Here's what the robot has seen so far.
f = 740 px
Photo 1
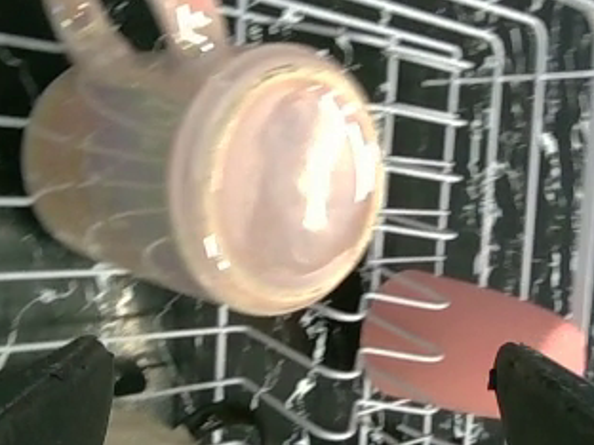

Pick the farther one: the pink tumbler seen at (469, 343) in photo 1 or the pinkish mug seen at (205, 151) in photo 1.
the pink tumbler
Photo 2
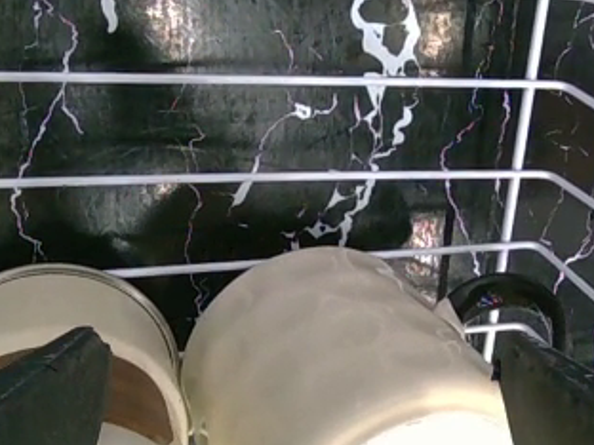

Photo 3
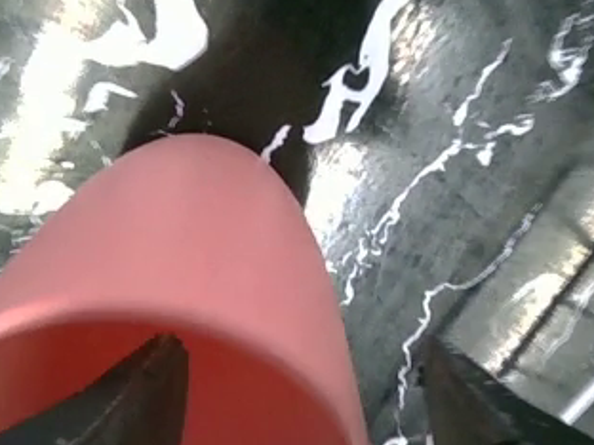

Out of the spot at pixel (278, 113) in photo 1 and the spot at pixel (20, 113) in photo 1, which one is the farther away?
the spot at pixel (20, 113) in photo 1
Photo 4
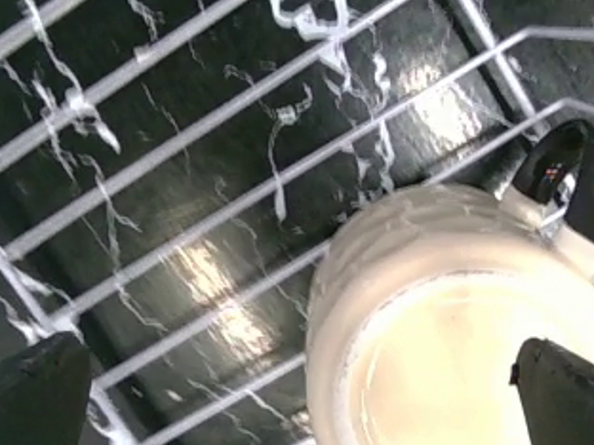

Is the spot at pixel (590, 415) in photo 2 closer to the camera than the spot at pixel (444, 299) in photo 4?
yes
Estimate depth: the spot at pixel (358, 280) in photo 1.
~45.7 cm
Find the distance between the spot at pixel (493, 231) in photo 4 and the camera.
~18.8 cm
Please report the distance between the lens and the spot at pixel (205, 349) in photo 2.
~20.0 cm
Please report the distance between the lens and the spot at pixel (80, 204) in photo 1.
~26.2 cm
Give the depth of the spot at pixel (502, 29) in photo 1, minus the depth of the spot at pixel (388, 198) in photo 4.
28.8 cm
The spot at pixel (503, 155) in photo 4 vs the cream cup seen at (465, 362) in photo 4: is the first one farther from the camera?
yes
